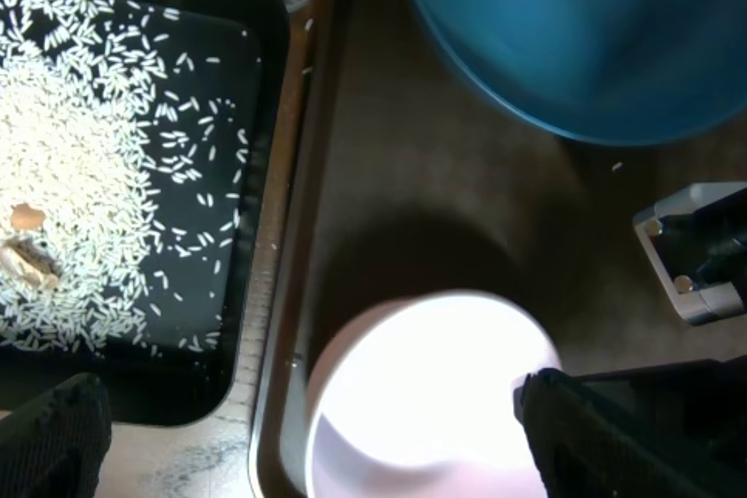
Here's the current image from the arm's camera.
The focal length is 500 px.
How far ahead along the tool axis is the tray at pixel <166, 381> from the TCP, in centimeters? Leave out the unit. 10.8
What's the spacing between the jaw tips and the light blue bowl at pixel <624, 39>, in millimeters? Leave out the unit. 258
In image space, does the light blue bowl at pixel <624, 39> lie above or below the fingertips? above
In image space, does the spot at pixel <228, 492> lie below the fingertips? yes
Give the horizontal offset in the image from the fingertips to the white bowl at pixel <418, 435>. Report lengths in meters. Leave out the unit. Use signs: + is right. +0.053
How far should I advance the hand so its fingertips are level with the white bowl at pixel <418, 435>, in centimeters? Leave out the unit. 10.6
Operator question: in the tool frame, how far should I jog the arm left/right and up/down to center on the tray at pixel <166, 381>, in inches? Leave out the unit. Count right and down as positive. (-2.7, +3.9)
